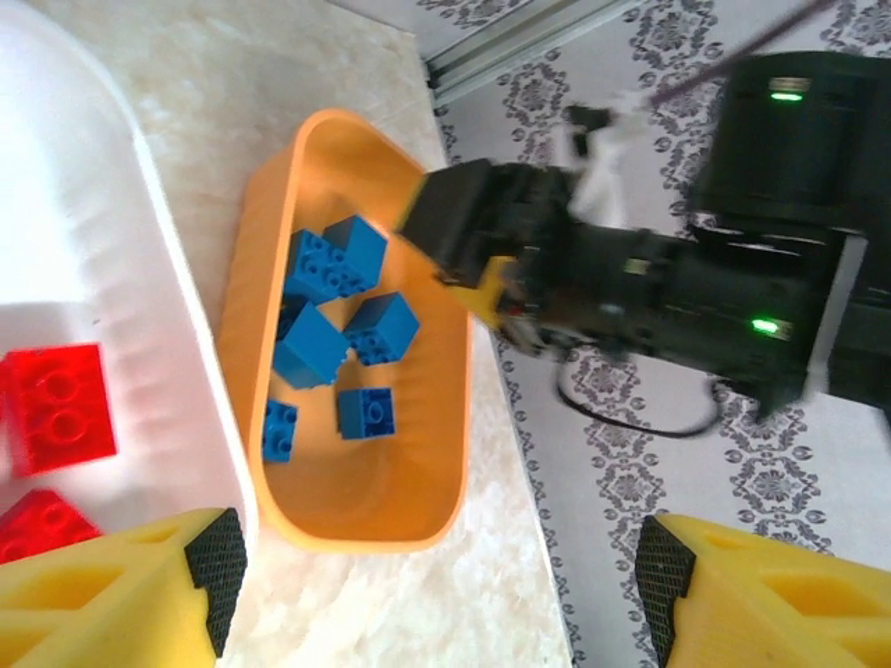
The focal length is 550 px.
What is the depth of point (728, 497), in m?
0.523
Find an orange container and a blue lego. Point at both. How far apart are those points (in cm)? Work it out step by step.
Orange container: pixel (384, 494), depth ≈ 36.6 cm
Blue lego: pixel (364, 409), depth ≈ 34.9 cm
Offset across the image ≈ 6.0 cm
Depth offset = 36.6 − 34.9 = 1.7 cm
Total distance = √(offset across the image² + depth offset²) = √(6.0² + 1.7²) = 6.2 cm
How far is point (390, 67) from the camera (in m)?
0.480
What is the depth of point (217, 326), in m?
0.299
